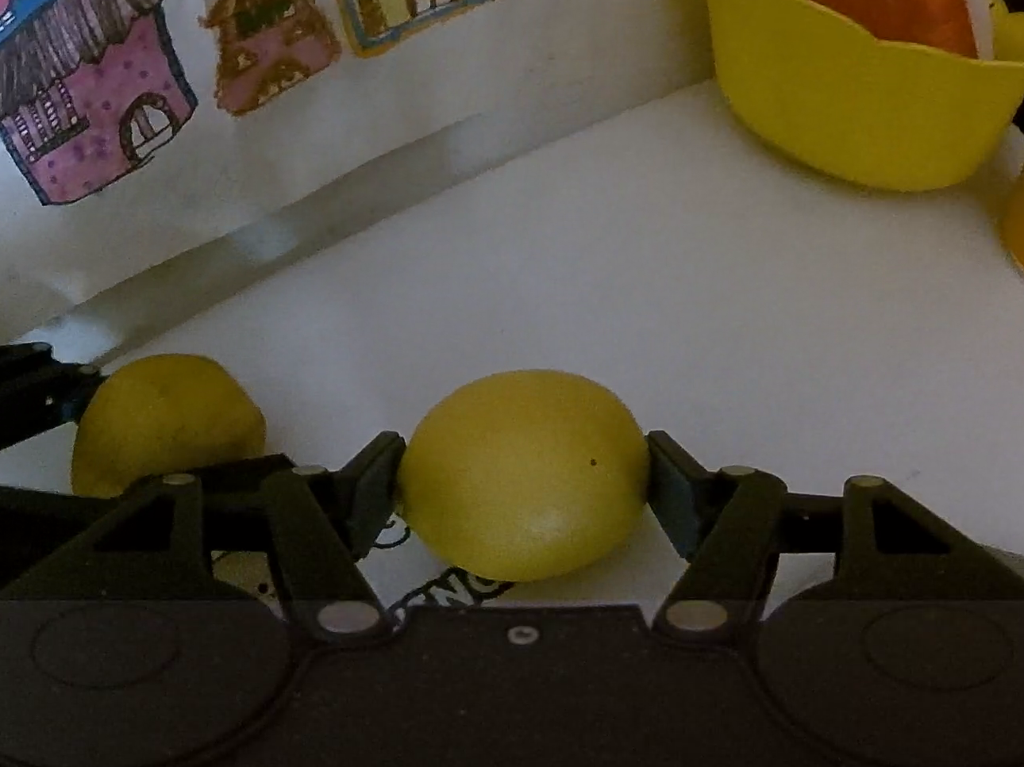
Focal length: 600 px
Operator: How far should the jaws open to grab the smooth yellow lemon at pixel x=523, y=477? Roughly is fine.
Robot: 5 centimetres or so.
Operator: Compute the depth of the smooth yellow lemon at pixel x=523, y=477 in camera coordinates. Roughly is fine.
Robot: Close to 11 centimetres.
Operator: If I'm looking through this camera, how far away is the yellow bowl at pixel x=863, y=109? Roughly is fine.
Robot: I'd estimate 21 centimetres.
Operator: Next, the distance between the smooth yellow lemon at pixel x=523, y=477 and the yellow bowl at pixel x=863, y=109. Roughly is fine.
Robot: About 21 centimetres apart.
